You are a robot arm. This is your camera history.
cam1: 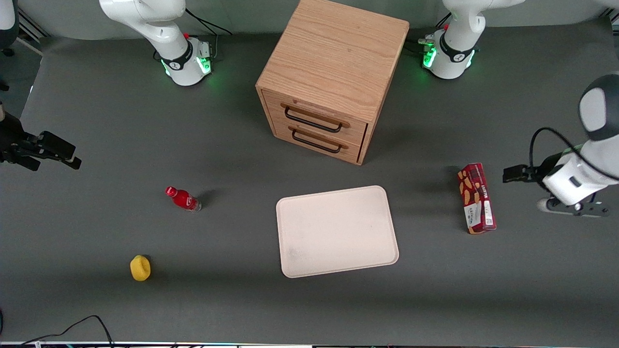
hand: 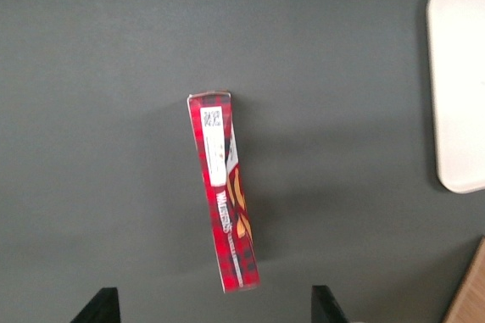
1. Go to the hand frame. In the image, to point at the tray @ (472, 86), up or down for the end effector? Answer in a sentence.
Move the hand up.
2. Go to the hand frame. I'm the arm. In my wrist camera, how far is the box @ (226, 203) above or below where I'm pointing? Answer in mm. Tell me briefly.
Looks like 4 millimetres up.
